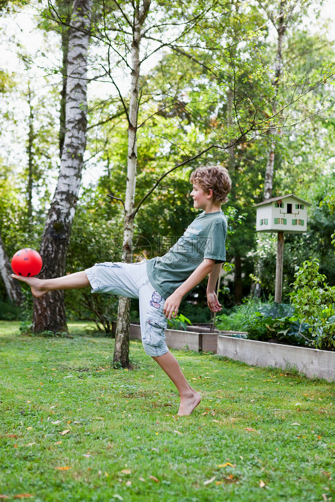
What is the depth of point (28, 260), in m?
3.494
